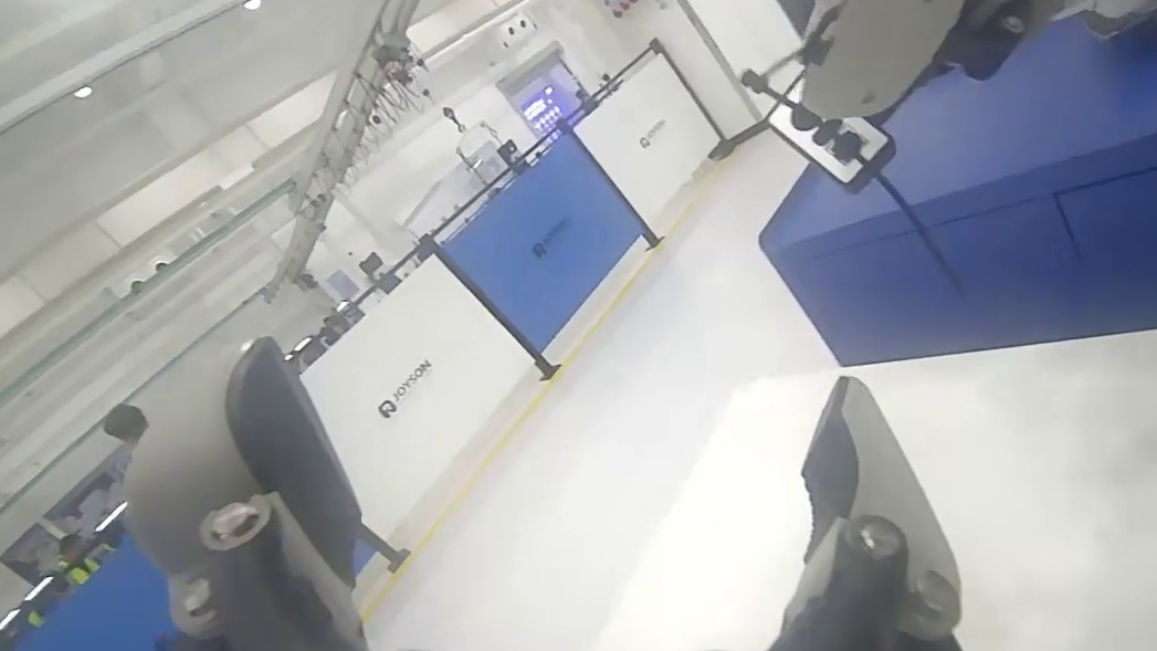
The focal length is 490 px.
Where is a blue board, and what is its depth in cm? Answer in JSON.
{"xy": [549, 237], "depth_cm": 297.3}
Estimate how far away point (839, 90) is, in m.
0.19
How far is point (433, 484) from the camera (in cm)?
258.3
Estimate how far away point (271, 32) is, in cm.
376.7
